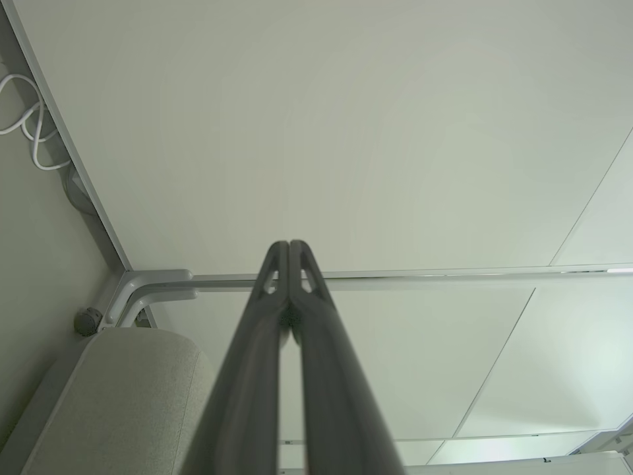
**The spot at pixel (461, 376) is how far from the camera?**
approximately 1.23 m

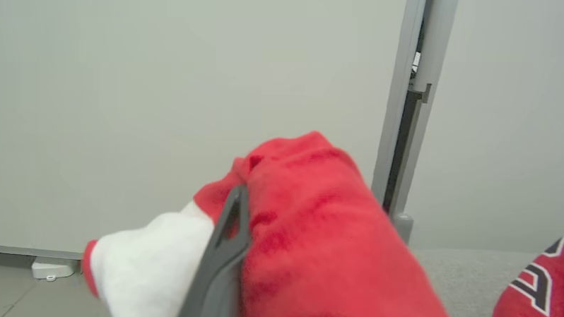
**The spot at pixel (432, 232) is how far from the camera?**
approximately 0.73 m

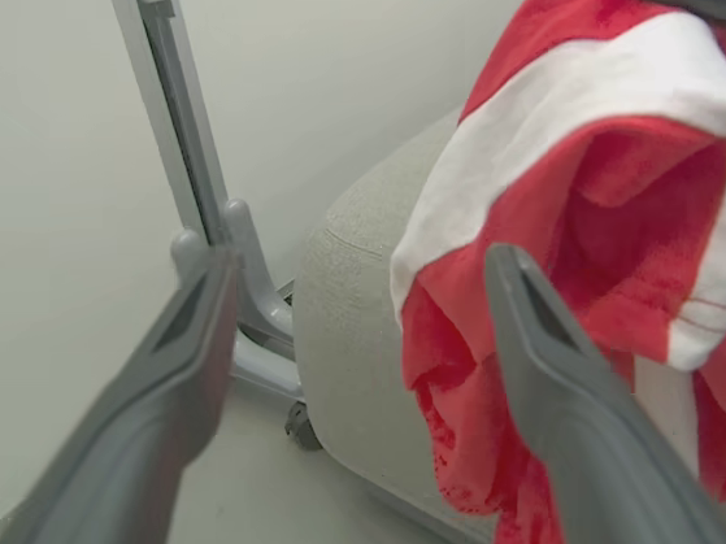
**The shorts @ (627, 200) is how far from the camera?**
approximately 0.13 m

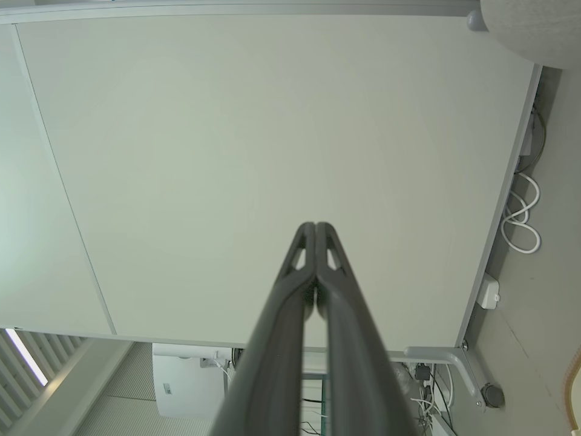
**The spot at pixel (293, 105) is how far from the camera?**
approximately 0.67 m

